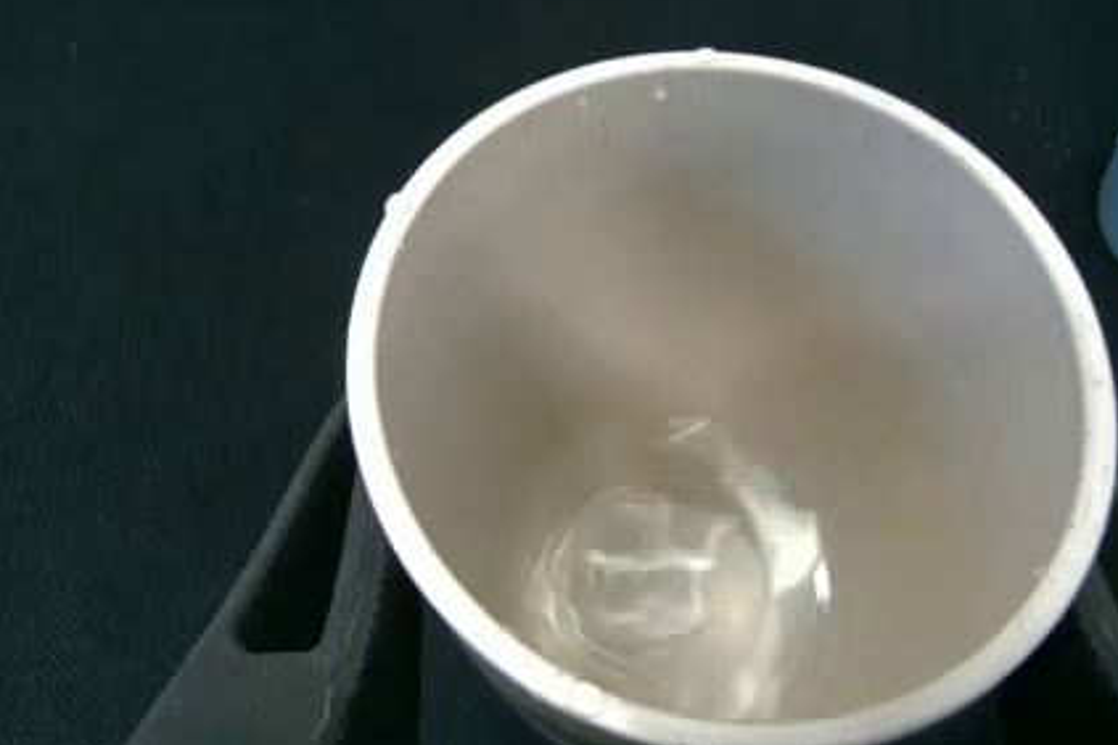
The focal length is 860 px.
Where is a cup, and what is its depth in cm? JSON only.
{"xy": [722, 299], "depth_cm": 12.7}
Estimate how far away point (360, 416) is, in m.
0.08
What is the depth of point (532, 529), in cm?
14.8
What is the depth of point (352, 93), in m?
0.24
